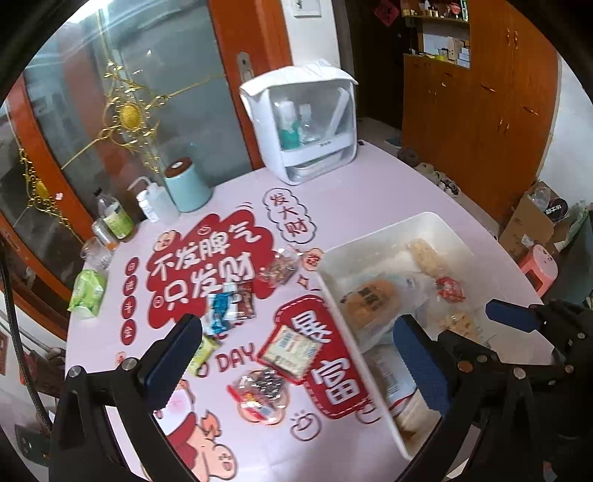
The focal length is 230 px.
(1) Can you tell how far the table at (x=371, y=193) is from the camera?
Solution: 0.546 m
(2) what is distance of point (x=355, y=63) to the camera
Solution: 2.264 m
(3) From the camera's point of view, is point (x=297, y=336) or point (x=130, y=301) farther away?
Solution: Point (x=130, y=301)
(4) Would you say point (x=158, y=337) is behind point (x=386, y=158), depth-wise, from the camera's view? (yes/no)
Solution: No
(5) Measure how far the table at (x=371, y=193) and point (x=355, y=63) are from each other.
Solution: 3.045 m
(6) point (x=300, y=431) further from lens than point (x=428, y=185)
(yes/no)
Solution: No
